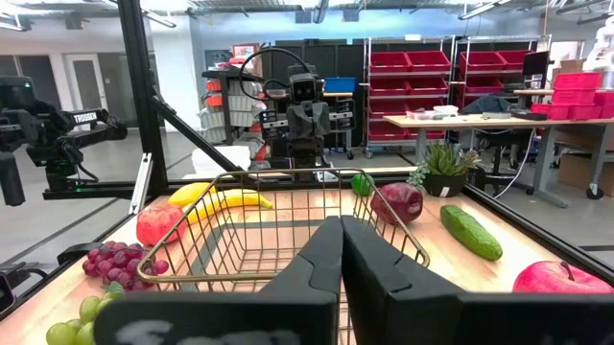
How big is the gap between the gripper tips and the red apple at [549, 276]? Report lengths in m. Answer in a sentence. The distance separating the red apple at [549, 276] from the fingertips is 0.290 m.
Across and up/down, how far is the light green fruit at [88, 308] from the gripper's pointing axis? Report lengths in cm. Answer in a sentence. Aligning the claw with the light green fruit at [88, 308] in gripper coordinates takes 21.5 cm to the left and 16.1 cm down.
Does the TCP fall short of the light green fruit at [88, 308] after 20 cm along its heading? No
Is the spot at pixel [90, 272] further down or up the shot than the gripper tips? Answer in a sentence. The spot at pixel [90, 272] is further down in the shot.
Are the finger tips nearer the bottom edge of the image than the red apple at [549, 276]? No.
